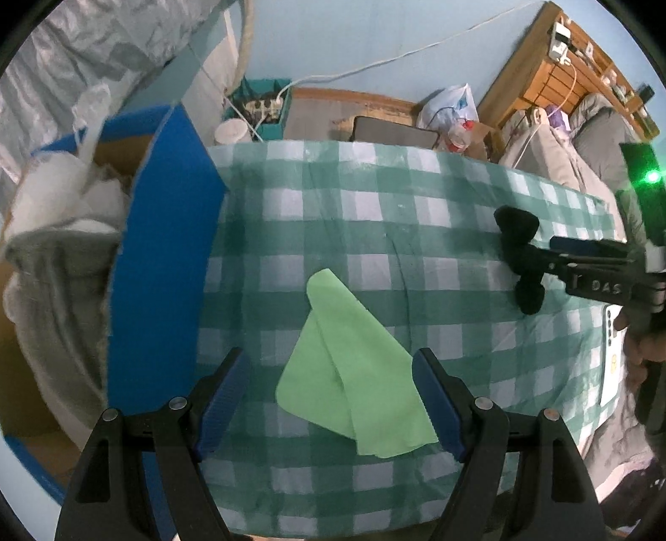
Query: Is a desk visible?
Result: yes
